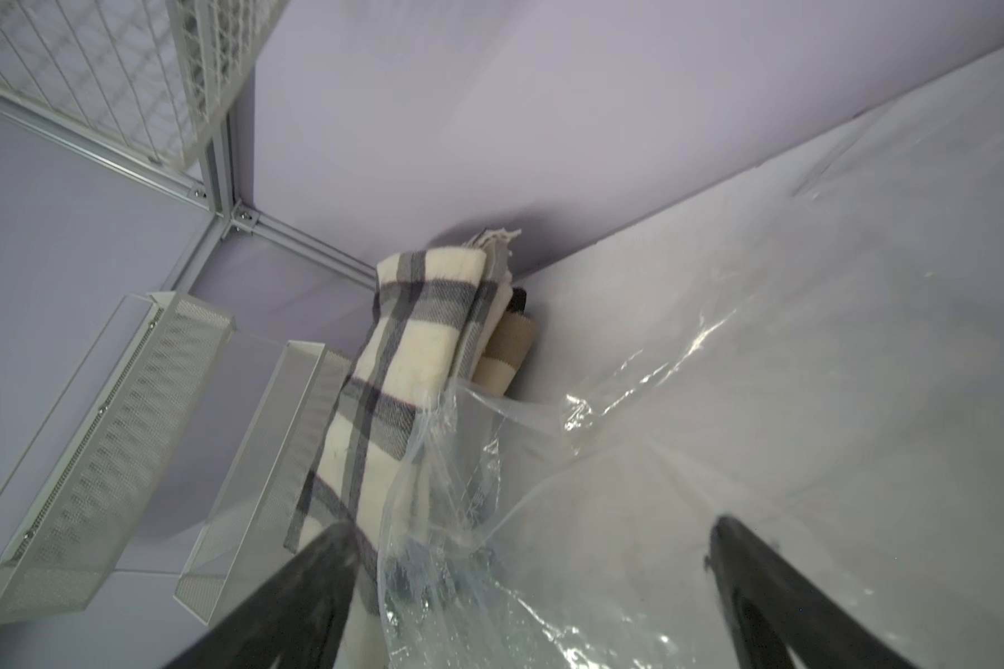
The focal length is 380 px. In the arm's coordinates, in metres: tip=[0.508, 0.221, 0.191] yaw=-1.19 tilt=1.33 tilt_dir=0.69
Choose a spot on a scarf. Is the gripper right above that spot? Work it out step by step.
Scarf: at (418, 325)
Going straight down, the gripper lands at: (813, 613)
Offset right in the image ≈ -0.226 m
Offset up in the image ≈ 0.241 m
Image right, in the arm's axes = (cos(yaw), sin(yaw)) = (cos(-1.19), sin(-1.19)) = (0.372, -0.928)
Image up, in the arm's axes = (-sin(yaw), cos(yaw)) = (0.928, 0.372)
Move = offset right · image right + offset up · image up = -0.226 · (0.372, -0.928) + 0.241 · (0.928, 0.372) = (0.140, 0.299) m
New position = tip + move = (0.508, 0.221) + (0.140, 0.299) = (0.648, 0.520) m
Distance to move = √(0.140² + 0.299²) = 0.330 m
Lined up (within 0.02 m)? 0.330 ≥ 0.02, so no
